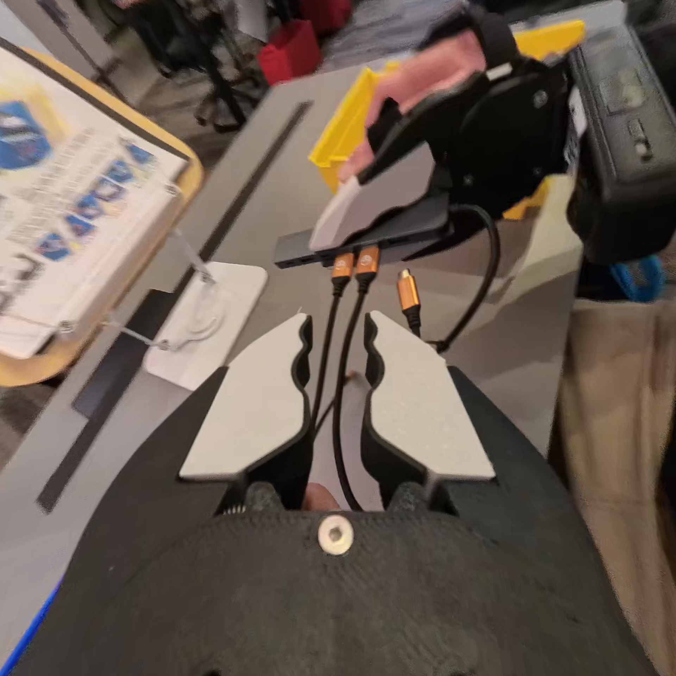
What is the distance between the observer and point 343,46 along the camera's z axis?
2.44 metres

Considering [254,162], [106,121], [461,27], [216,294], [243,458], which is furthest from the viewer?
[254,162]

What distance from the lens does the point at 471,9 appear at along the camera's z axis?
0.15 metres

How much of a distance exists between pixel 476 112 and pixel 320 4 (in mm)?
3650

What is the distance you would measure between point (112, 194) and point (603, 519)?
1.900ft

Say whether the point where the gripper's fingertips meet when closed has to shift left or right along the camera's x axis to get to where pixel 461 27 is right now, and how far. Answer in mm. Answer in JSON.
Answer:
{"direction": "right", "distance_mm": 68}

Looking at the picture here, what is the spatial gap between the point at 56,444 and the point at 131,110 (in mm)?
526

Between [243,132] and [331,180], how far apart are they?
0.51m

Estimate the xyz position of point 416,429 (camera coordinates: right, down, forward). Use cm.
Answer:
(2.0, 2.3, 7.2)

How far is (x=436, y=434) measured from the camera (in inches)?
2.78

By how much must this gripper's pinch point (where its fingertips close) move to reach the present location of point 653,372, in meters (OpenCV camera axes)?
(0.282, 0.041, 0.112)

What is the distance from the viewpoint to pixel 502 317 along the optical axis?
31.8cm

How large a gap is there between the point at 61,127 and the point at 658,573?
2.231 ft

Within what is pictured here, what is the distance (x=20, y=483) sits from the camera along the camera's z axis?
469 mm

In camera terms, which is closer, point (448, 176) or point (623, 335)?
point (448, 176)

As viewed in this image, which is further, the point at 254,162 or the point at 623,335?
the point at 254,162

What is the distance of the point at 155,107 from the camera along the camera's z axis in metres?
3.50

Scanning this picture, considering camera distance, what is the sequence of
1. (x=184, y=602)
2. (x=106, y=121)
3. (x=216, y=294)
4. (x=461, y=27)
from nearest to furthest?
1. (x=184, y=602)
2. (x=461, y=27)
3. (x=106, y=121)
4. (x=216, y=294)

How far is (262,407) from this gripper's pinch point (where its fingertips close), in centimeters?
7.4

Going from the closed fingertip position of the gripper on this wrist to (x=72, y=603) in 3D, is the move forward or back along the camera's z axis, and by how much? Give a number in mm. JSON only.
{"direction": "back", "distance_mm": 98}

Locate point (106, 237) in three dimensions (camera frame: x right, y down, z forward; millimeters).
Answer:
(-261, -114, 320)

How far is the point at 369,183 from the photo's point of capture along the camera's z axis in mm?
160

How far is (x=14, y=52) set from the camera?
0.32 meters

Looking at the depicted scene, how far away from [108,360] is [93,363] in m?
0.04

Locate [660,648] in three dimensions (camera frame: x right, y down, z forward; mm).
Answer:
(212, 204, 187)

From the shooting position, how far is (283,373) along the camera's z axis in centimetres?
9.0
